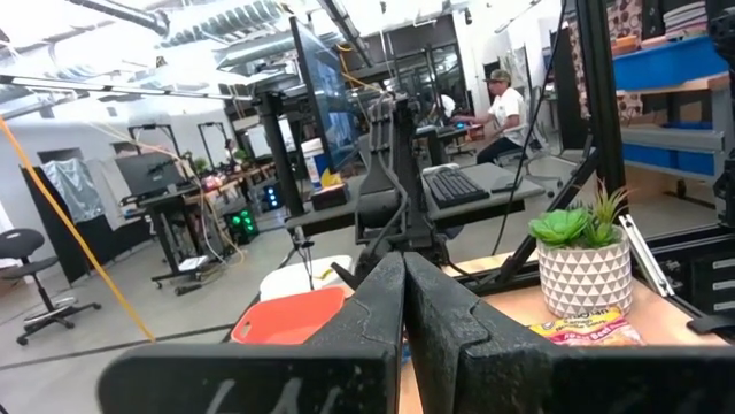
Prompt: Estimate depth: the spot at pixel (716, 169). Measure in m. Roughly is fine.
Response: 2.1

Prompt: Distance between the spot at pixel (187, 115) and the spot at pixel (711, 83) please
Measure in m. Roughly is fine.
Response: 6.1

Prompt: What's the length of the vector from the spot at pixel (140, 62) to the spot at pixel (224, 69)? Measure in m. Roughly is fine.
Response: 1.1

Prompt: What distance separates the spot at pixel (310, 99) from the camera? Measure in m. Roughly is fine.
Response: 1.1

